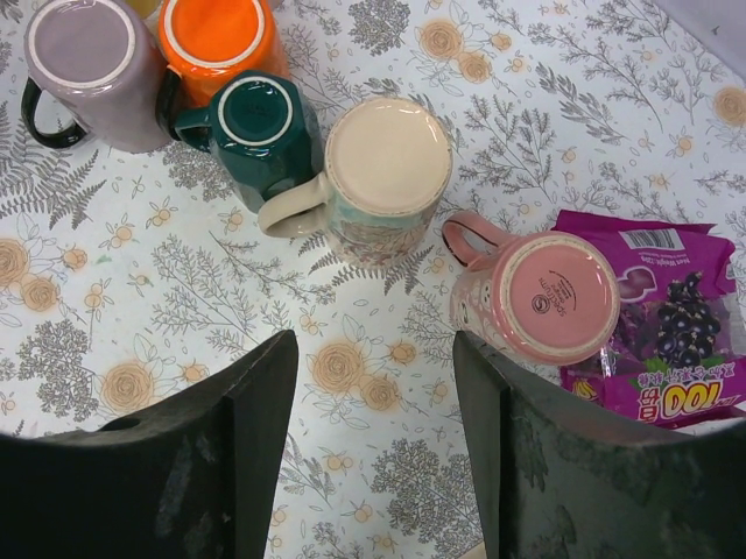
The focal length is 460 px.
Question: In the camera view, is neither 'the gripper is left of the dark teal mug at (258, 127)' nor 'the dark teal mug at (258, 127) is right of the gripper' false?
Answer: no

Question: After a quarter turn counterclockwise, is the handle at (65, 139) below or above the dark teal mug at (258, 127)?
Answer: below

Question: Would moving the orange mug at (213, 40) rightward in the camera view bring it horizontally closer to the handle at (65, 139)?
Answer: no

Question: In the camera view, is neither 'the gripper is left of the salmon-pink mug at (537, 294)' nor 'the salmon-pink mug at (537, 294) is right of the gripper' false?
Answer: yes

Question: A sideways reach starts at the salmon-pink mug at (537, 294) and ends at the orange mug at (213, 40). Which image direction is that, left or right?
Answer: left

